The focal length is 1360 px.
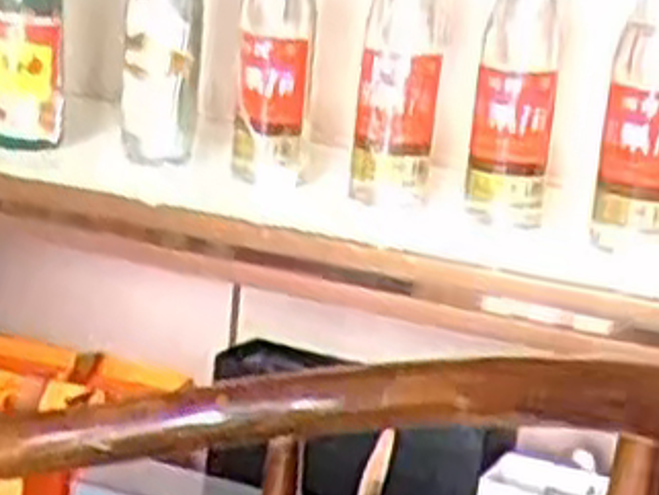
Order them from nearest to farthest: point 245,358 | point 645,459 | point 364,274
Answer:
point 645,459 < point 364,274 < point 245,358

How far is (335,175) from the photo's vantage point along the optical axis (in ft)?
3.918

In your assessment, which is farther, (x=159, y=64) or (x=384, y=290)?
(x=159, y=64)

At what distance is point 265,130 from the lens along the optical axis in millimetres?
1158

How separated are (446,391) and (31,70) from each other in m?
0.674

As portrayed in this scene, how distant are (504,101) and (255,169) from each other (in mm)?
228

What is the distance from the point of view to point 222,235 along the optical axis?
1.091 metres

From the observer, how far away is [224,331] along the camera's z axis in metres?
1.441

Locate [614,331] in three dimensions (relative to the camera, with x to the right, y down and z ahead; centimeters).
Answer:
(20.5, 6.0, 96.7)

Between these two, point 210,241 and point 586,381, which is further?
point 210,241

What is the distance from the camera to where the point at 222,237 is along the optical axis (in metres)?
1.093

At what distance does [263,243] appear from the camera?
107.1cm

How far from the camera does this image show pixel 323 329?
136.8 centimetres

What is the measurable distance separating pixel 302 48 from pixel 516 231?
0.826ft

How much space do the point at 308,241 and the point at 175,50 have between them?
0.241 m

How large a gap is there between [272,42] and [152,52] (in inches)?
4.14

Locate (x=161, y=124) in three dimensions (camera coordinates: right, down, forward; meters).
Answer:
(-0.149, -0.109, 1.217)

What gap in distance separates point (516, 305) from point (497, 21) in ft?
0.901

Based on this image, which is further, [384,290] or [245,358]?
[245,358]

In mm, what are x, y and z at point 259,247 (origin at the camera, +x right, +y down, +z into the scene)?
(-55, 0, 1077)

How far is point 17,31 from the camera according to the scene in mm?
1191

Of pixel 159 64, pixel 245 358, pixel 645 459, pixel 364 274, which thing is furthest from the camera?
pixel 245 358

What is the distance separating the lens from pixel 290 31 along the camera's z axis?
1.178 metres
